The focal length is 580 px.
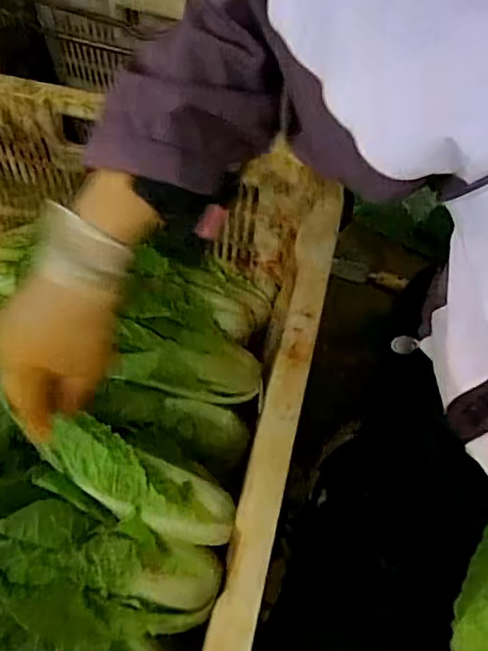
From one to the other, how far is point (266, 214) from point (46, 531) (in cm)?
33.6

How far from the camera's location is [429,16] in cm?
19.8

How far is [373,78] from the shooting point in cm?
22.7

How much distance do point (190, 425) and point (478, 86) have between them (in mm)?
442

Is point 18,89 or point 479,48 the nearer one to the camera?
point 479,48

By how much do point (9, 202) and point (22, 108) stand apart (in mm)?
177

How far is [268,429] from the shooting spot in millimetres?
388

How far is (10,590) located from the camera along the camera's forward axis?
448 millimetres

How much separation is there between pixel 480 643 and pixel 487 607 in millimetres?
14

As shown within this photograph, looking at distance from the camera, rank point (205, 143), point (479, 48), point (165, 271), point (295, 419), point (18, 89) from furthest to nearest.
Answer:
1. point (165, 271)
2. point (18, 89)
3. point (295, 419)
4. point (205, 143)
5. point (479, 48)

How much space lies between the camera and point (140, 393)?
0.548m

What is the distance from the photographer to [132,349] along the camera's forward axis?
1.662ft

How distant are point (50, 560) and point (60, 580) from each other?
0.017m

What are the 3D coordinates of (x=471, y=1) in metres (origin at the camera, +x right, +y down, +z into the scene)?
(0.075, -0.108, 0.182)

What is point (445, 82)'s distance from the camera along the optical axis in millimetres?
199

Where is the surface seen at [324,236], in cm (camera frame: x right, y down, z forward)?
(6.1, -7.3, 45.6)

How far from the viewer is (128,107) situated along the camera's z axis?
345 mm

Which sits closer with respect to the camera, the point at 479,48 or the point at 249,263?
the point at 479,48

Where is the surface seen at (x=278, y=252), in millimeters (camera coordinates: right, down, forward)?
(34, -82, 606)

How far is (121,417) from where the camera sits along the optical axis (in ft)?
1.777

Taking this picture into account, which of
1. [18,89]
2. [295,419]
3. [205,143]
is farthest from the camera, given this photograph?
[18,89]

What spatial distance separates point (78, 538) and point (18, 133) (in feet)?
1.257
